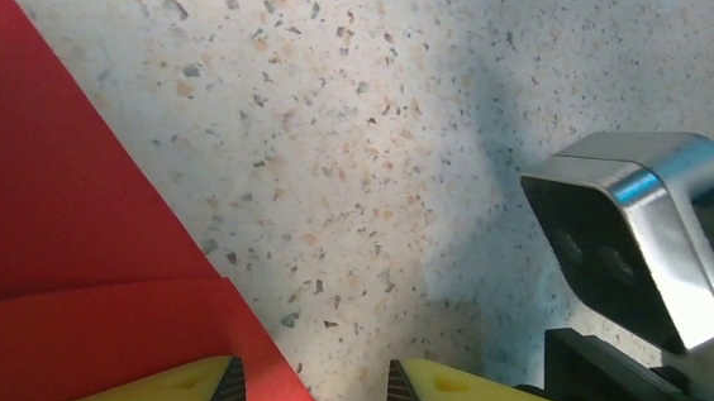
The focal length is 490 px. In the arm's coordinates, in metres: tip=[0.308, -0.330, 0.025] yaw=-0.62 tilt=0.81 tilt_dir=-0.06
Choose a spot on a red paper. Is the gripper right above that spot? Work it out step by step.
Red paper: pixel (28, 201)
Spot straight below the gripper: (275, 361)
Gap right in the picture ≈ -0.044 m
Gap up in the picture ≈ 0.036 m
Picture right, in the arm's axes = (cos(yaw), sin(yaw)) = (cos(-0.62), sin(-0.62)) = (0.814, -0.581)
Picture up, in the arm's axes = (-sin(yaw), cos(yaw)) = (0.581, 0.814)
Move = gap right · picture right + gap up · picture up = -0.044 · (0.814, -0.581) + 0.036 · (0.581, 0.814) = (-0.015, 0.055) m
Goal = tip + move = (0.308, -0.330) + (-0.015, 0.055) = (0.293, -0.275) m
Length of the move = √((-0.015)² + 0.055²) = 0.057 m
Lined up (within 0.02 m)? 0.057 ≥ 0.02, so no
